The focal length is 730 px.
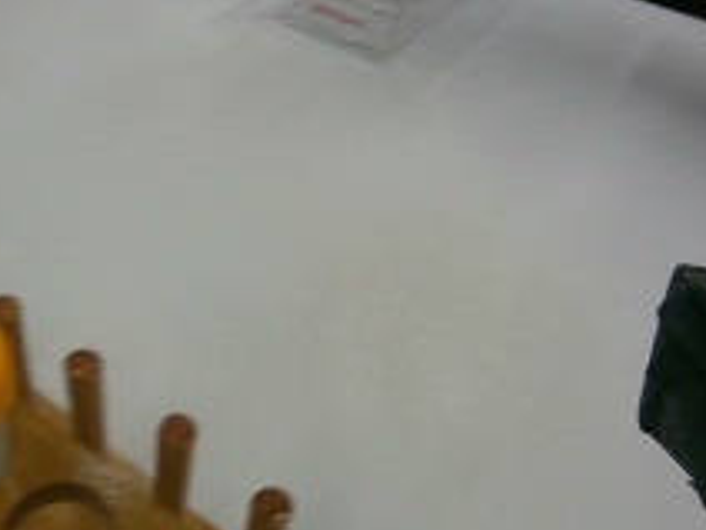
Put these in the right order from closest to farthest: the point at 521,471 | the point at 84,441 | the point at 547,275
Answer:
the point at 84,441
the point at 521,471
the point at 547,275

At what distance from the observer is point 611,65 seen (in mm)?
499

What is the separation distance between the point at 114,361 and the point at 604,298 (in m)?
0.21

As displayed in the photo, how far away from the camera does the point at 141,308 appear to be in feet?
0.94

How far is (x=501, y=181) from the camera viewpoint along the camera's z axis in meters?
0.39

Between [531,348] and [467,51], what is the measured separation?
0.24 meters

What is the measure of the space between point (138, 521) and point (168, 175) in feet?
0.76

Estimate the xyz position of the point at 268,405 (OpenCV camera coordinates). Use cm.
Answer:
(-3.2, 5.2, 26.8)

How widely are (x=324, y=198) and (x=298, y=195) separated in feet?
0.04

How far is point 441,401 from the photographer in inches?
11.28

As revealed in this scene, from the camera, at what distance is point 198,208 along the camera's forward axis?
1.096 ft

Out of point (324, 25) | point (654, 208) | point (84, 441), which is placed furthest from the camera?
point (324, 25)

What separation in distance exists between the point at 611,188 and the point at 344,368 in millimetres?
196

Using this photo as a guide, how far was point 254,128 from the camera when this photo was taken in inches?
15.13

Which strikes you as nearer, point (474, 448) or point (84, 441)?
point (84, 441)

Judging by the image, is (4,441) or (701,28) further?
(701,28)

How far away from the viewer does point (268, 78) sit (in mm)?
420

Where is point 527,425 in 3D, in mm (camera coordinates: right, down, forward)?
(64, 60, 287)

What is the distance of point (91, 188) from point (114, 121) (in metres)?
0.05

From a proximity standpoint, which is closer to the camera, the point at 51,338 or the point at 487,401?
the point at 51,338

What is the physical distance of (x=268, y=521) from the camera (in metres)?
0.16

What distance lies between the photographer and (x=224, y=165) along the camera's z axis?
14.15 inches

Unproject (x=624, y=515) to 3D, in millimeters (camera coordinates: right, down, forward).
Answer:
(92, 86, 269)
